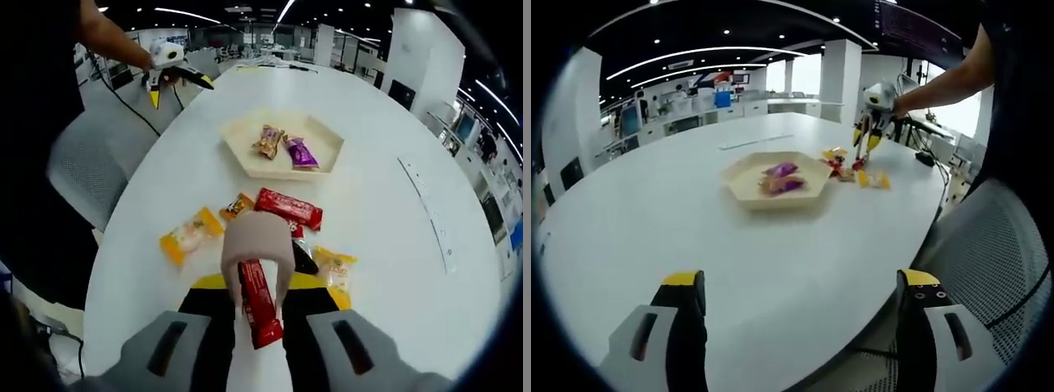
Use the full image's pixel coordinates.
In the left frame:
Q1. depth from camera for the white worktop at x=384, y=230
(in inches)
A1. 8.0 inches, roughly.

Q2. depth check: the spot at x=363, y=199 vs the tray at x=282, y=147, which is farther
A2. I think the tray at x=282, y=147.

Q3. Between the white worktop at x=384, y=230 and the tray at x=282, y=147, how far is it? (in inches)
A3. I'd say 8.6 inches.

